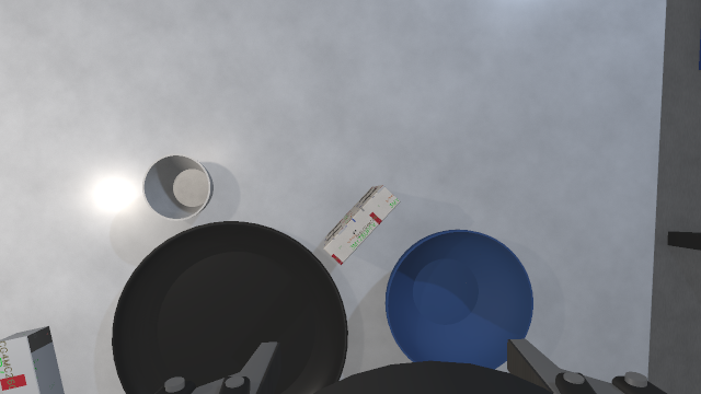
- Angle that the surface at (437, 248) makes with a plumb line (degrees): 51
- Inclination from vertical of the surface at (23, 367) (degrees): 90
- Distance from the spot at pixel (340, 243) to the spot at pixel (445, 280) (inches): 7.1
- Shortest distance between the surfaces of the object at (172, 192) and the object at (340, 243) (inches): 5.0
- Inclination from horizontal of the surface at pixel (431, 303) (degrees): 0
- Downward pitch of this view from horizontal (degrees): 88
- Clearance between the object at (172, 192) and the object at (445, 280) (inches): 8.1
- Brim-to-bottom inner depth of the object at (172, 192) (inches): 1.9
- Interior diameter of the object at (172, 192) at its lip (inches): 2.6
